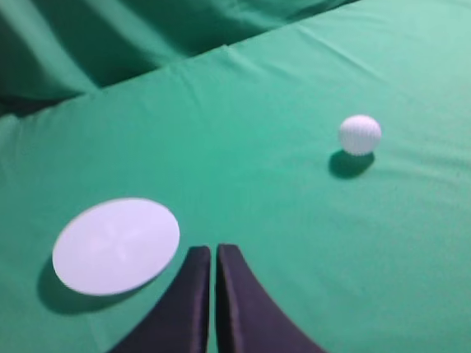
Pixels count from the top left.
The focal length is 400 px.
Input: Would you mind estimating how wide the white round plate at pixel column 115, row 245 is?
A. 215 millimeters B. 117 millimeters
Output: B
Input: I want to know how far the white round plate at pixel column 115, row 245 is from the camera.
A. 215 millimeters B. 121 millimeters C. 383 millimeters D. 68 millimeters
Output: C
